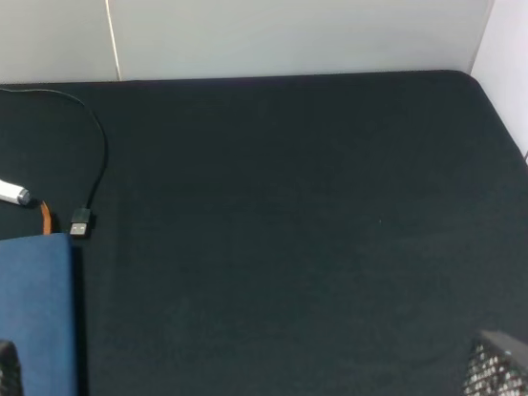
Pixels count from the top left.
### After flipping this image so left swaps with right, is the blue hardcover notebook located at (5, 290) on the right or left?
right

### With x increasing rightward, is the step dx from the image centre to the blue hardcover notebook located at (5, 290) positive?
no

